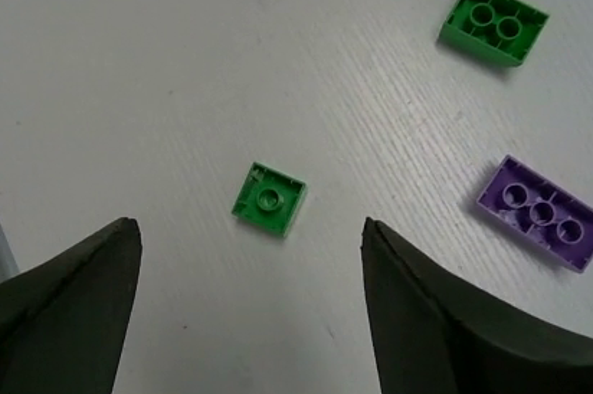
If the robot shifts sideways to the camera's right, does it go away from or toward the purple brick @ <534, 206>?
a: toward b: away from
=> a
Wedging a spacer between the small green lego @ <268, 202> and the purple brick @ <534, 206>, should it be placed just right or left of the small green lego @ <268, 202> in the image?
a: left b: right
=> b
